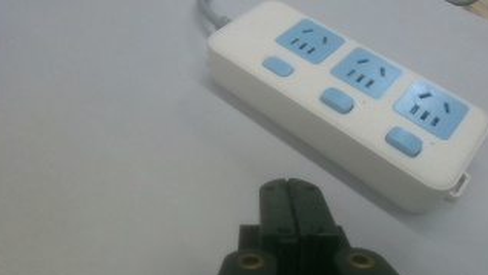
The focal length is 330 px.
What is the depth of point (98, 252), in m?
0.165
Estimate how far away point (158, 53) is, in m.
0.240
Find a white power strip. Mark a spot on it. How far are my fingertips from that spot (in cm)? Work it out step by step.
Where the fingertips would meet: pixel (283, 209), depth ≈ 11.2 cm
White power strip: pixel (401, 132), depth ≈ 17.2 cm
Ahead = object depth − fingertip depth = 17.2 − 11.2 = 6.0 cm
Right of the fingertips ≈ 6.6 cm
Down from the fingertips ≈ -3.5 cm
Straight-line distance = √(ahead² + right² + down²) = √(6.0² + 6.6² + (-3.5)²) = 9.6 cm
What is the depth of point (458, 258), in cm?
17.3
